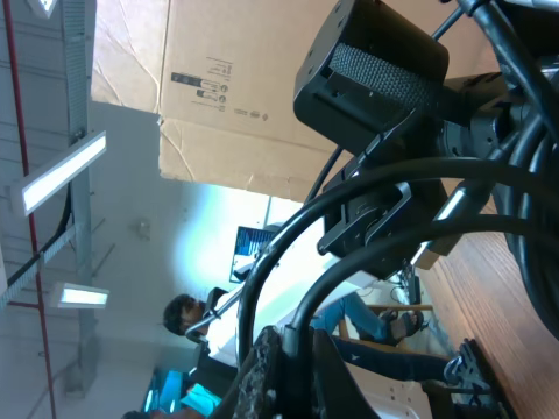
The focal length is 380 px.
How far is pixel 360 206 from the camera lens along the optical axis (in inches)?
9.39

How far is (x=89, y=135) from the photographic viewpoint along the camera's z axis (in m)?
3.76

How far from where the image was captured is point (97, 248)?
170.67 inches

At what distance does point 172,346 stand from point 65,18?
3.74 metres

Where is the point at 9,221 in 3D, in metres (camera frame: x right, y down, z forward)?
(-2.416, 0.109, 3.550)

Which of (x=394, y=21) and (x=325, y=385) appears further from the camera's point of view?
(x=394, y=21)

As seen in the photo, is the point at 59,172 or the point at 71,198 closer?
the point at 59,172

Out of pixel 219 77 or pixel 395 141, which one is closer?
pixel 395 141

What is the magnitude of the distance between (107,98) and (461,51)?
796mm

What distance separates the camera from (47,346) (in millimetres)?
4401

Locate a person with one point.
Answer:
(188, 314)

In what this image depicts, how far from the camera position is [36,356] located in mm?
4434

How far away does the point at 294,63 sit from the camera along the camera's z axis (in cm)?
83.0

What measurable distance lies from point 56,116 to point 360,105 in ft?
13.04

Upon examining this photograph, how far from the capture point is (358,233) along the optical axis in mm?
240

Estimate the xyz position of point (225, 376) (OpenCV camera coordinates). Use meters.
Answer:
(-0.053, 0.165, 0.378)

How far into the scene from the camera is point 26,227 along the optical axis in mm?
3592

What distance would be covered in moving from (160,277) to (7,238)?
58.90 inches
